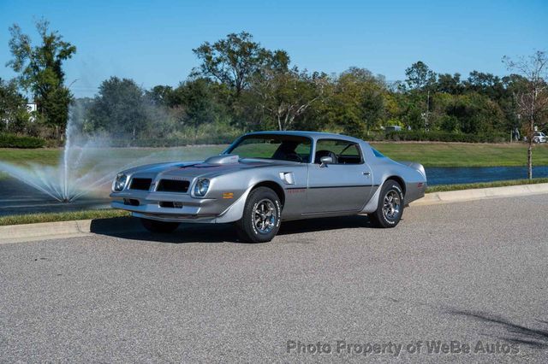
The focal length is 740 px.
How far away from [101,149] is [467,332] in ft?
111

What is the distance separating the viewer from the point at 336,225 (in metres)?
12.1

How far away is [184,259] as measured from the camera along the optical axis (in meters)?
8.42

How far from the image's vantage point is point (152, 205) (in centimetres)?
940

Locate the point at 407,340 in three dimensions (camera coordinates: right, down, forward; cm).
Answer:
(97, 116, 538)

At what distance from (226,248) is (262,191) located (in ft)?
2.98

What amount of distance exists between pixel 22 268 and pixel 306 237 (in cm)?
417

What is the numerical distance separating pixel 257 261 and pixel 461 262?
2407 millimetres

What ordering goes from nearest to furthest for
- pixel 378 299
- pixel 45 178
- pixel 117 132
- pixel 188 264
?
pixel 378 299 → pixel 188 264 → pixel 45 178 → pixel 117 132

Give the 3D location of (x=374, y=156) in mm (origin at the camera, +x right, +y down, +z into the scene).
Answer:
(1609, -404, 11766)

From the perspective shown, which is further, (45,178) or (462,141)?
(462,141)

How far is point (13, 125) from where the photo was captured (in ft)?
140

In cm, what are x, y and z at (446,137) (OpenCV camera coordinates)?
(1330, -347, 5672)

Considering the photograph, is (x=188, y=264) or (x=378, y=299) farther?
(x=188, y=264)

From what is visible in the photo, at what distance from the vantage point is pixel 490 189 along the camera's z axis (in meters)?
17.9

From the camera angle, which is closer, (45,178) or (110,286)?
(110,286)

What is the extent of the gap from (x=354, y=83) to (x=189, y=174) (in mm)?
56230

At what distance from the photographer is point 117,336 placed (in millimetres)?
5289

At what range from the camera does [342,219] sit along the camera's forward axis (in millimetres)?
12969

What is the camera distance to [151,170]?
9.85m

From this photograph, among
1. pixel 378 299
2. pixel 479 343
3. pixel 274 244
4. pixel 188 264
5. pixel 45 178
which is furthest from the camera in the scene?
pixel 45 178

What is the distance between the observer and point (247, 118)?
55812 mm

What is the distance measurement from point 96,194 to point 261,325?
16.0 m
